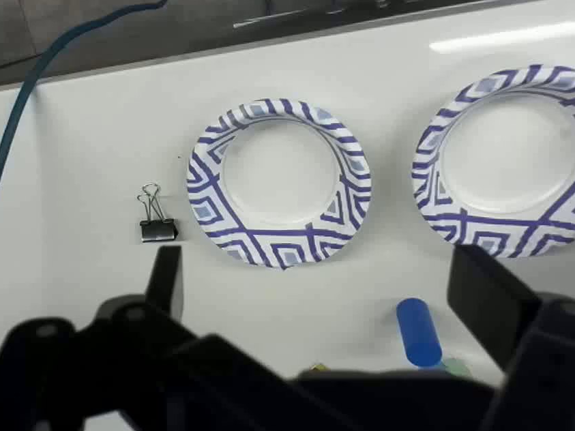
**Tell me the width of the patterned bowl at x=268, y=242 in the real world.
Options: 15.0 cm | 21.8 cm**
15.0 cm

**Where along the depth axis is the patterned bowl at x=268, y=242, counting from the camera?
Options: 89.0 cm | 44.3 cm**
44.3 cm

